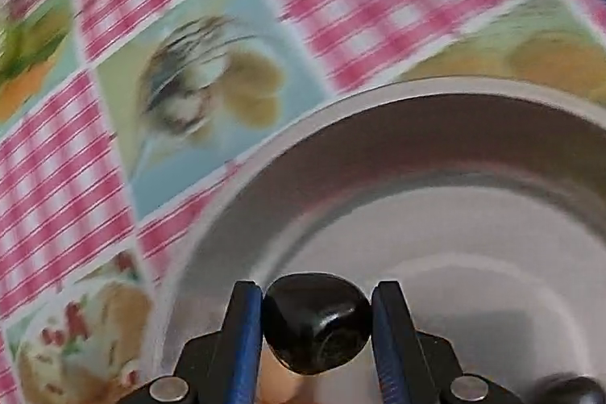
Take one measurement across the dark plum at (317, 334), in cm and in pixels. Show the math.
Physical span ≈ 2.6 cm
Opposite edges: (317, 272), (317, 375)
Span in the image = 375 − 272 = 103 px
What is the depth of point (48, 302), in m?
0.249
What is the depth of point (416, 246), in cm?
19.6
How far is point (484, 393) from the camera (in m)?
0.076
